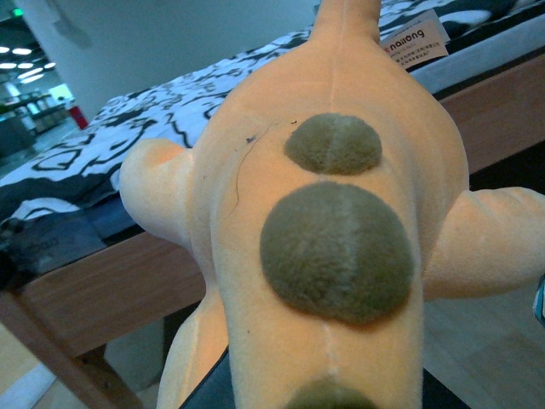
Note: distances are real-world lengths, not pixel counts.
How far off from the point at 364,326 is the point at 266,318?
17mm

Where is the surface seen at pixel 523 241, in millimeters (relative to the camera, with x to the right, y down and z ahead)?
(84, 11, 112)

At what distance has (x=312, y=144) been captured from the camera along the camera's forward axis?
6.8 cm

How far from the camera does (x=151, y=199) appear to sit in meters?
0.138

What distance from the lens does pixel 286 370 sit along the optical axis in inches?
2.22

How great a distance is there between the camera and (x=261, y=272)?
0.063 meters

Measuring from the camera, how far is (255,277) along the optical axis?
64 mm

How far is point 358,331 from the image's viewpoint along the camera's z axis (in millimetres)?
58

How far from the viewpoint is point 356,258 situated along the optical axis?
56mm

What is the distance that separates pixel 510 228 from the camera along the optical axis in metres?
0.114

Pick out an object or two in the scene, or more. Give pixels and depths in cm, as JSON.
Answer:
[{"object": "plush animal", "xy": [331, 213], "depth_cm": 5.9}]

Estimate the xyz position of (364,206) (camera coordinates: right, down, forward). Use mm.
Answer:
(16, 0, 61)

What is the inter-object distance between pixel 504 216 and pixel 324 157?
8.8 centimetres

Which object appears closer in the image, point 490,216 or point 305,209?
point 305,209

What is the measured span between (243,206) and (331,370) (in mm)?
34

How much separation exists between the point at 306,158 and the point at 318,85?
5.6 cm

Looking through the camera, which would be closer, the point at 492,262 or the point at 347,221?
the point at 347,221
